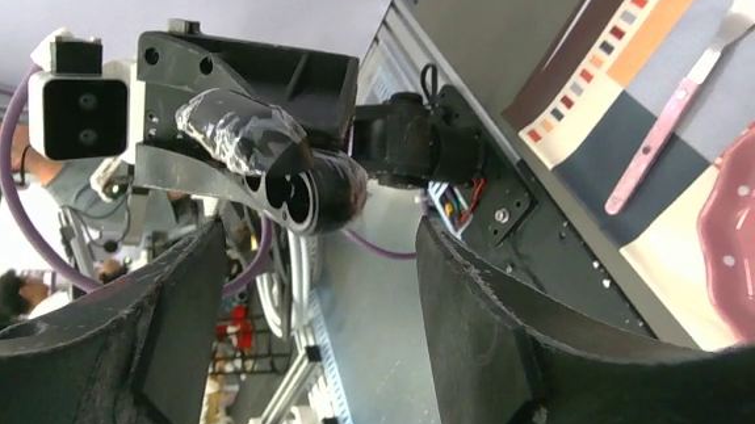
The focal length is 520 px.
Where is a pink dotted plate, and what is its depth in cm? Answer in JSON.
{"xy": [726, 217], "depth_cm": 32.4}
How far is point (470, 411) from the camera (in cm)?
9.4
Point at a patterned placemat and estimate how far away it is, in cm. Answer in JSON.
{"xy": [587, 108], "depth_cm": 44.4}
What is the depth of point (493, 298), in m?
0.09
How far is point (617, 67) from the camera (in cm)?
42.1
